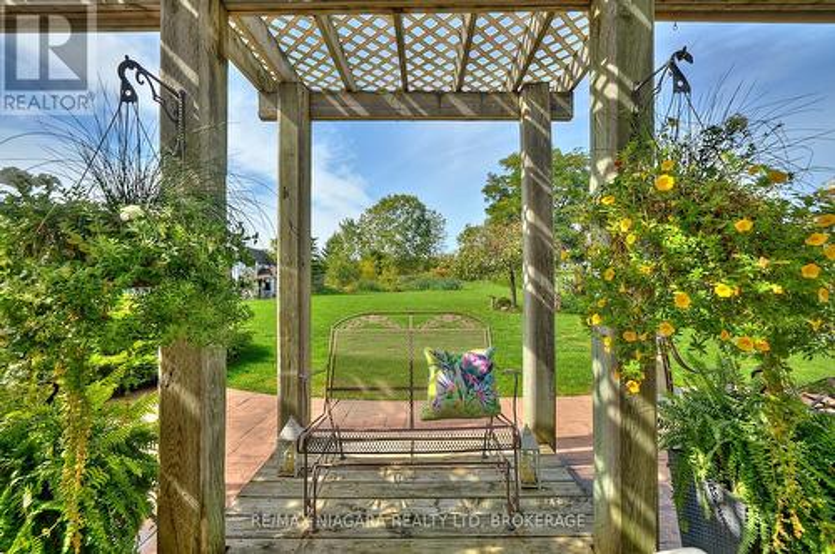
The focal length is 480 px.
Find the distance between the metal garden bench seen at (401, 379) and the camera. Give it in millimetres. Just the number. 3136
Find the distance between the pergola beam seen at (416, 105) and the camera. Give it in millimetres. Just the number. 3267
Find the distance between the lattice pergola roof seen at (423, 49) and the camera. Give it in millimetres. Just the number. 2834
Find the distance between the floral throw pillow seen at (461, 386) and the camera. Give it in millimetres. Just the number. 2726
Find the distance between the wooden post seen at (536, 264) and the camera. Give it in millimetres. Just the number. 3060
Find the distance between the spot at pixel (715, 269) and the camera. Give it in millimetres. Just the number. 1477
